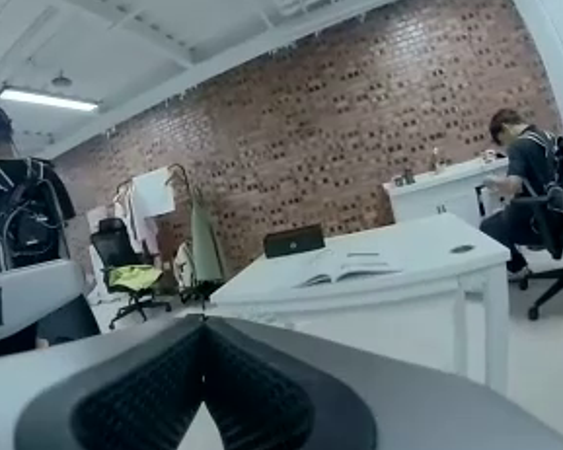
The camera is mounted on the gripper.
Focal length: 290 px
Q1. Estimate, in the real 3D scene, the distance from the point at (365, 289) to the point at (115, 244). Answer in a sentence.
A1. The direct distance between the point at (365, 289) and the point at (115, 244) works out to 2.90 m.

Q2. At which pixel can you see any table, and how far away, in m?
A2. (413, 277), 0.68 m

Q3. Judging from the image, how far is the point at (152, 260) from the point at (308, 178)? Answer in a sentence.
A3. As the crow flies, the point at (152, 260) to the point at (308, 178) is 1.90 m.

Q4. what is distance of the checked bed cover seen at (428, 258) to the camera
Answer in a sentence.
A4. The camera can't see the checked bed cover from here.

